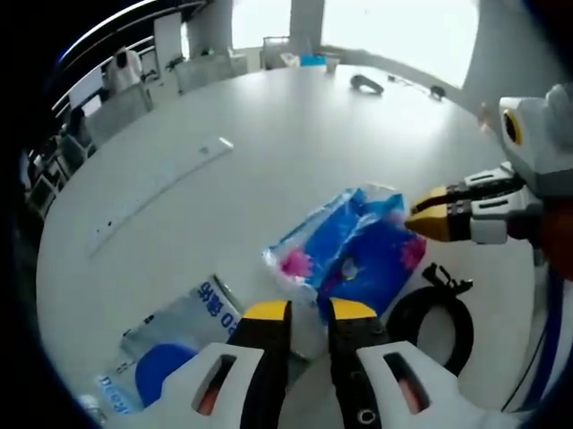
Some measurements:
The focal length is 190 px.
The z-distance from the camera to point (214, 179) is 23 centimetres.
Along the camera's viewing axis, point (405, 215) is 17 centimetres out.
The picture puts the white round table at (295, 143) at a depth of 28 centimetres.
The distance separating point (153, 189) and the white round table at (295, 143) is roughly 23 centimetres.
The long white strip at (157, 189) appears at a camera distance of 21 centimetres.
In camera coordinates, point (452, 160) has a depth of 30 centimetres.
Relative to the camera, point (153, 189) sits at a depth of 21 centimetres.
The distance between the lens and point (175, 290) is 14 centimetres.
